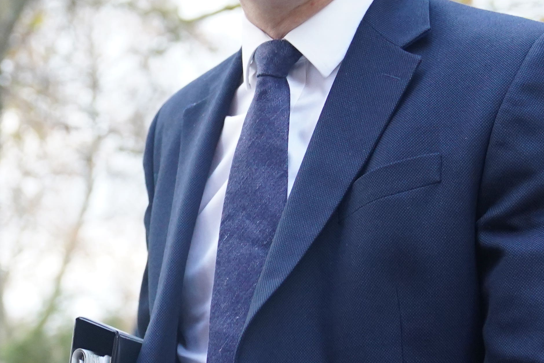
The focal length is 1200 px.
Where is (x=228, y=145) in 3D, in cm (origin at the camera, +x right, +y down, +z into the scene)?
(-8, -7, 220)

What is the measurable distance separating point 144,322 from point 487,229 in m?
0.85

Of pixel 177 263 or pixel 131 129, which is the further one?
pixel 131 129

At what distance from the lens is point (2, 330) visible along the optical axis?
28.2 m

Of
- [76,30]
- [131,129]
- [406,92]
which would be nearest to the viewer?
[406,92]

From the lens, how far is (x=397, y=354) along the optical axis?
5.68 feet

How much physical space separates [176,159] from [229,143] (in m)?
0.15

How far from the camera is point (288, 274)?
5.74 ft

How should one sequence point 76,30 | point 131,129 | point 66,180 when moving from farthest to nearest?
1. point 66,180
2. point 76,30
3. point 131,129

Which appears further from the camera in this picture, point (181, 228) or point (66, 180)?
point (66, 180)

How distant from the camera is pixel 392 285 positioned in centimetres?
174

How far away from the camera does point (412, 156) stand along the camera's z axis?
1.78m

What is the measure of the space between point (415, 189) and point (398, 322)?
0.19 m

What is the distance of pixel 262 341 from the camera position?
1.75 m

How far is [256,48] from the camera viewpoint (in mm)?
2140

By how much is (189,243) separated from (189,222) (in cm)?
4

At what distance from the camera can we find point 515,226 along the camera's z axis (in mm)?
1721

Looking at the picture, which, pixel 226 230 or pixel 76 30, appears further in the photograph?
pixel 76 30

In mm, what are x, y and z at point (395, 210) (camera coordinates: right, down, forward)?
(176, 40, 1752)

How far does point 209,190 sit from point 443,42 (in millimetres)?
509

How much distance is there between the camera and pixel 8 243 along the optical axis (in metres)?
32.2

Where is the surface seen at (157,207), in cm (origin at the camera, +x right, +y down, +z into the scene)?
(-22, 5, 229)

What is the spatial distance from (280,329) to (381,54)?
1.56 feet
